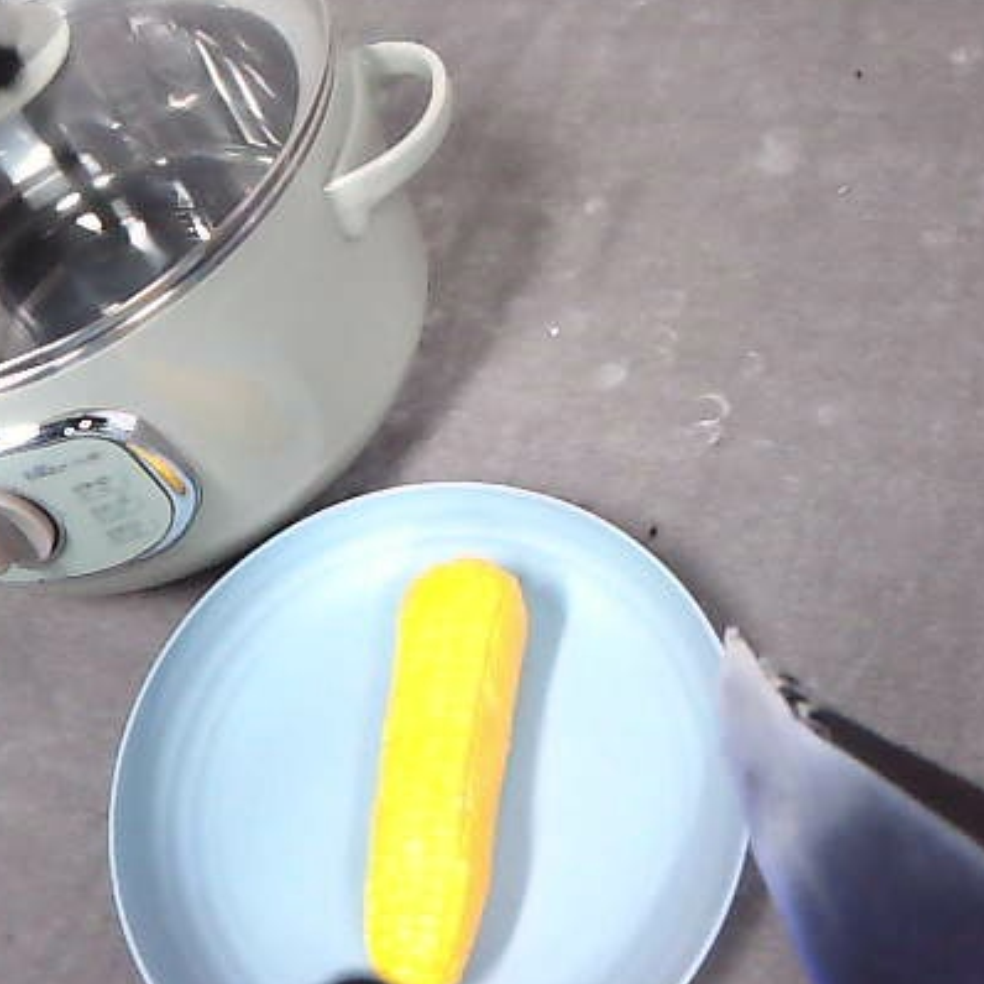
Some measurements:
Operator: The pot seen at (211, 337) is how far from the camera?
a) 872 millimetres
b) 550 millimetres
c) 347 millimetres
Robot: c)
Operator: how far up or down should you move the gripper, in its own frame, to line up on the light-blue plate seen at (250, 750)?
a) 153 millimetres up
b) 153 millimetres down
Robot: b)
Operator: teleop check: sideways distance from claw to the lid?
a) 136 millimetres to the right
b) 136 millimetres to the left
Robot: b)
Operator: Please say distance from gripper finger tip until the yellow corn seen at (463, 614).
a) 216 millimetres
b) 450 millimetres
Robot: a)
Operator: Tool tip moves 430 millimetres along its heading. Still short of the light-blue plate afterwards?
a) Yes
b) No
Robot: b)
